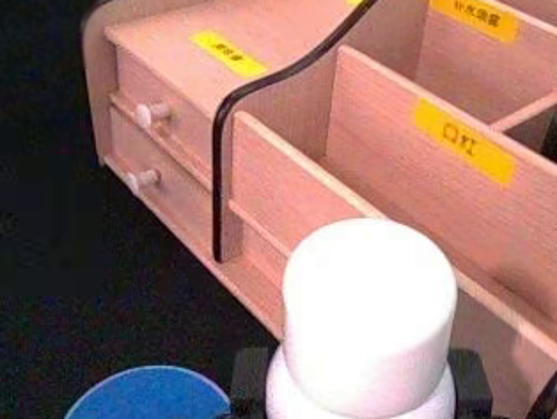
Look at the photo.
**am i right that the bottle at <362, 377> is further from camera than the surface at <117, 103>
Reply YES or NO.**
NO

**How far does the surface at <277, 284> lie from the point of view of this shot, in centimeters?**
32.7 cm

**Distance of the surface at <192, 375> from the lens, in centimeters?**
23.0 cm

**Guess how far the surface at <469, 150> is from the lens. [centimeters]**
26.6 cm

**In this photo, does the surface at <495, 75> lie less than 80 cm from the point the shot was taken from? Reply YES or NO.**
YES

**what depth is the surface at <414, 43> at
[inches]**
13.3 in

